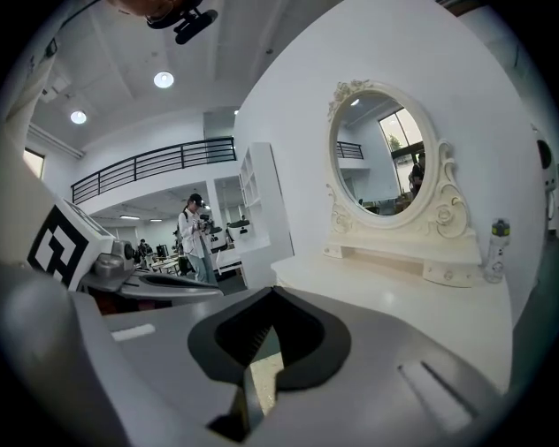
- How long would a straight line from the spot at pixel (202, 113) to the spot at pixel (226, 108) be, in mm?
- 760 millimetres
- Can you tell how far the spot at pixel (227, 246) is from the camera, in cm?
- 253.4 centimetres
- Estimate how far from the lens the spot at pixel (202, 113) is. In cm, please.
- 304.5 centimetres
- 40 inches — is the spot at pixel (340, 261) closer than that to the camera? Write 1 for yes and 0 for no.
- 1
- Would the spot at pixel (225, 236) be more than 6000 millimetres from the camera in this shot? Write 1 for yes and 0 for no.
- 0
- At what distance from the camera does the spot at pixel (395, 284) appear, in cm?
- 33.1 centimetres
